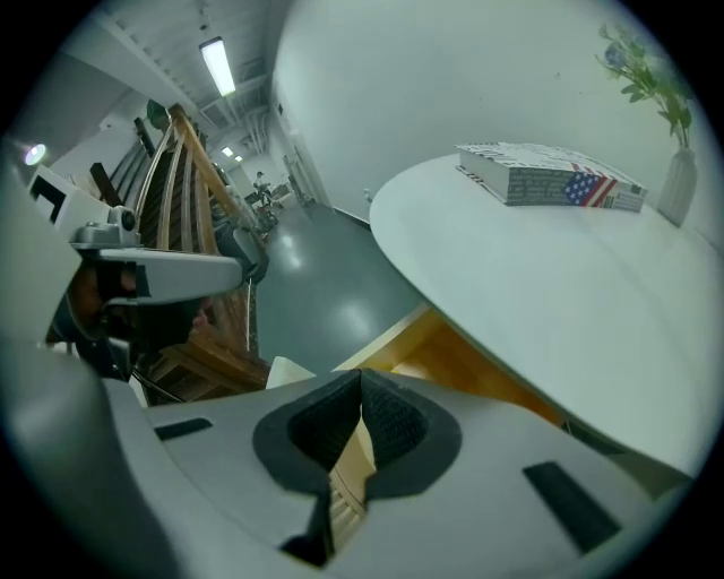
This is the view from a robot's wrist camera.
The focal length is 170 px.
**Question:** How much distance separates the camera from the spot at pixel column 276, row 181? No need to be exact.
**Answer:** 123 in

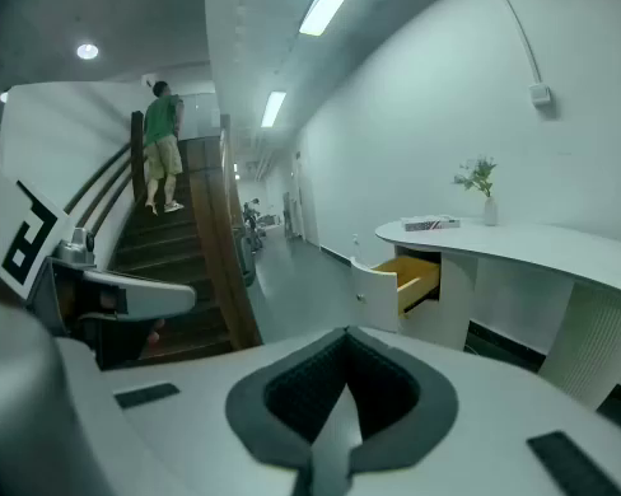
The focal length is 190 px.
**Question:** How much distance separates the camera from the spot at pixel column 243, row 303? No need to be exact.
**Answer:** 40 in

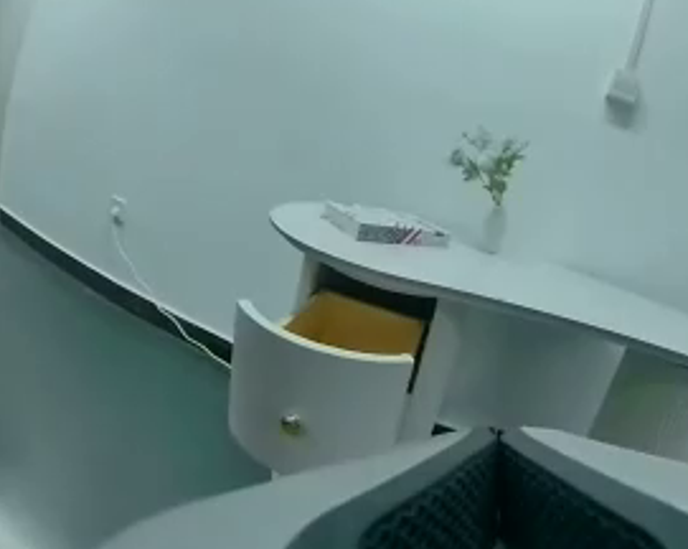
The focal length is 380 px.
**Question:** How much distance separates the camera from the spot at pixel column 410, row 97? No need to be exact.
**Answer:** 43 in

